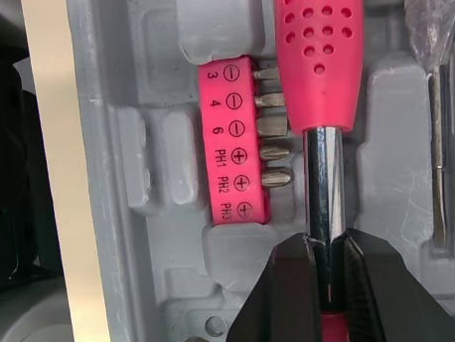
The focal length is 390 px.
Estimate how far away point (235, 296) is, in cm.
12.4
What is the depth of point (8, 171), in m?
0.239
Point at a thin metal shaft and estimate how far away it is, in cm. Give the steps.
Position in the image: (321, 141)
Endpoints: (322, 127), (329, 310)
Size in pixels = √((329 - 322)² + (310 - 127)²) = 183 px
True size ≈ 4.4 cm
Distance = focal length · true size / size in pixels = 390 · 4.4 / 183 = 9.4 cm
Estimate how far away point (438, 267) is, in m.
0.110
